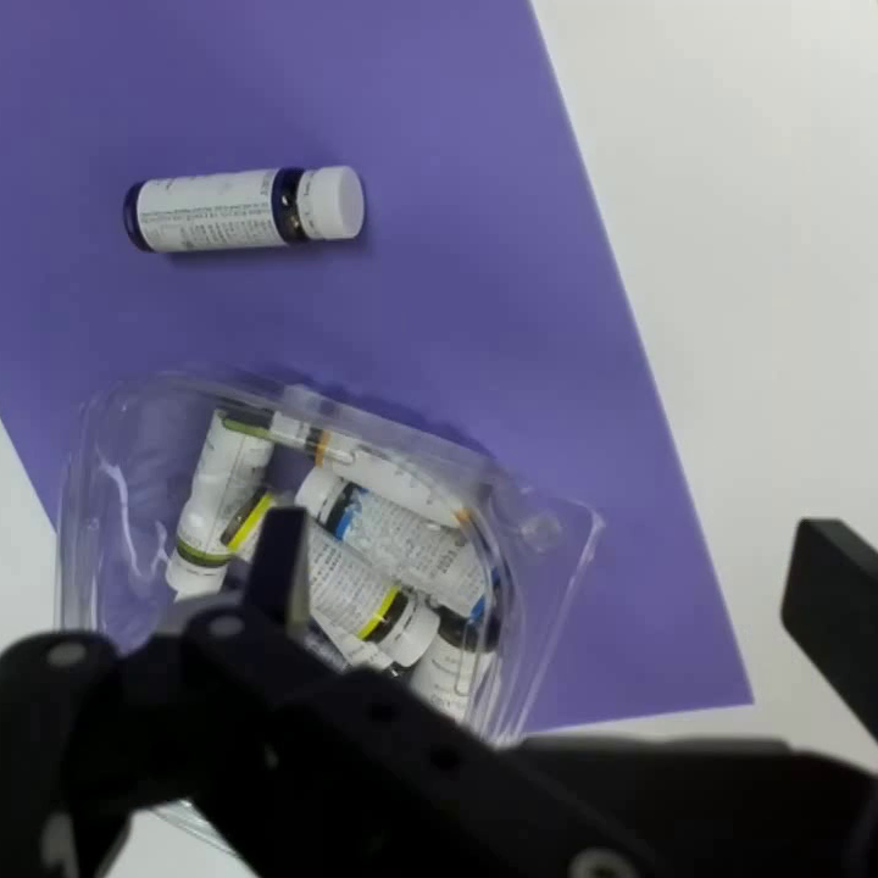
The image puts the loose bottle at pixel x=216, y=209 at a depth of 0.28 metres.
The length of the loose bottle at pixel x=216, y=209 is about 0.08 metres.
